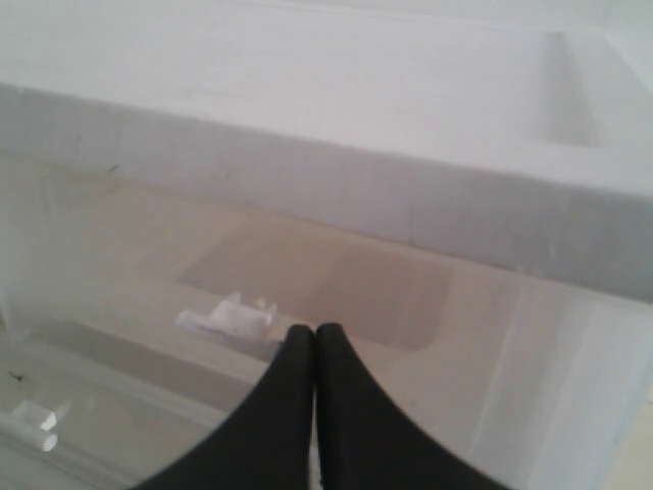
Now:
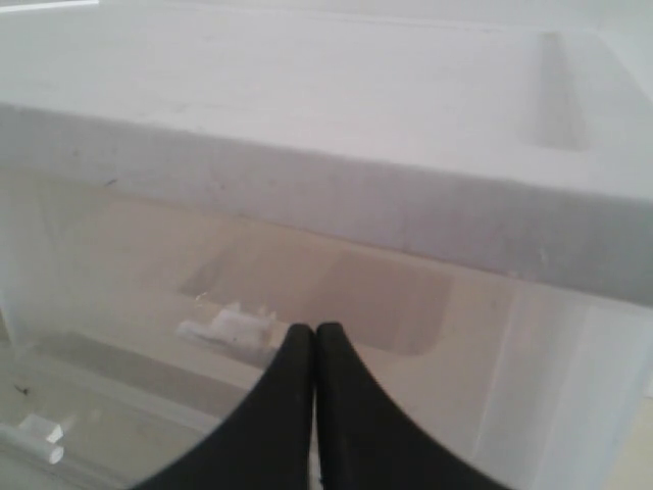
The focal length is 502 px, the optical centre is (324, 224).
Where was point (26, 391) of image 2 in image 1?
[20, 378]
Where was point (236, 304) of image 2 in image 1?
[236, 296]
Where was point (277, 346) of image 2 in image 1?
[277, 339]
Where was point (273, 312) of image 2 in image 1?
[274, 304]
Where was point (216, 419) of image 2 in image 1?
[216, 411]
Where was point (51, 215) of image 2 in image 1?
[50, 201]
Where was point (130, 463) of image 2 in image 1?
[124, 453]
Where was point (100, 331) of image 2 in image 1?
[97, 319]
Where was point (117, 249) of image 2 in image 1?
[117, 237]
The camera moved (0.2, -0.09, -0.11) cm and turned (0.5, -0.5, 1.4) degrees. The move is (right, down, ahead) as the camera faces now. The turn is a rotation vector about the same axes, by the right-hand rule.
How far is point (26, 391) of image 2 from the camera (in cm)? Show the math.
Match in image 1: (20, 378)
Lens distortion: small
Corrected for the turn = (20, 378) rotated by (-0.5, 0.5, -1.4) degrees = (29, 389)
Parallax in x = 29 - 26 = 3 px, too small to triangulate
Depth by eye ≈ 19.0 cm
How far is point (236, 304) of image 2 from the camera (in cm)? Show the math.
Match in image 1: (236, 296)
Lens distortion: small
Corrected for the turn = (236, 296) rotated by (-0.5, 0.5, -1.4) degrees = (242, 302)
Parallax in x = 242 - 236 = 6 px, too small to triangulate
Depth by eye ≈ 13.7 cm
